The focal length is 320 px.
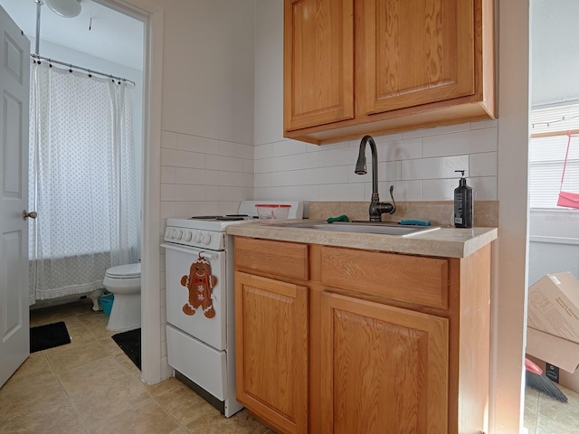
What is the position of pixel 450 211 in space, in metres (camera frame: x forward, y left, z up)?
(1.46, -0.72, 0.03)

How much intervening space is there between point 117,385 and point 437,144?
2.09 meters

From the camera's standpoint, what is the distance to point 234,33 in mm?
2215

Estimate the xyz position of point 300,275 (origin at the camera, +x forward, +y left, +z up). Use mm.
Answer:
(1212, -42, -218)

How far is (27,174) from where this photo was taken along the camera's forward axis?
208cm

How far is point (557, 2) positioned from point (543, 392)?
7.11 ft

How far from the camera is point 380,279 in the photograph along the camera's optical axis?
0.99 m

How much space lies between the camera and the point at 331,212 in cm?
188

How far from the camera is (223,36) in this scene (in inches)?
84.6

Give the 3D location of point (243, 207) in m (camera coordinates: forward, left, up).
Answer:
(2.24, 0.31, 0.07)

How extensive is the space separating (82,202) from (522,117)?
10.9 ft

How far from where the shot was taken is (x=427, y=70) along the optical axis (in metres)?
1.26

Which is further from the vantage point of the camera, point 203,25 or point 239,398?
point 203,25

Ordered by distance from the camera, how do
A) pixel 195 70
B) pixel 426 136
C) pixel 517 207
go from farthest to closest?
pixel 195 70 > pixel 426 136 > pixel 517 207

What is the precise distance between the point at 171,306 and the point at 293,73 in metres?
1.43

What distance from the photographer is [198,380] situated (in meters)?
1.64

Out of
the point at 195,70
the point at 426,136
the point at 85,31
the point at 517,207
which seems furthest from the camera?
the point at 85,31

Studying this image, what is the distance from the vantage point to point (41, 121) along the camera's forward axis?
108 inches

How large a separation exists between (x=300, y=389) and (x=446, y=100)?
47.9 inches

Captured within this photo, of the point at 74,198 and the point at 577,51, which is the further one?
the point at 74,198

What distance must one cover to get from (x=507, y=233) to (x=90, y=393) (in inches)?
85.2

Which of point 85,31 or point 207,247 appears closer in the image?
point 207,247

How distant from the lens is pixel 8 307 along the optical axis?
186cm
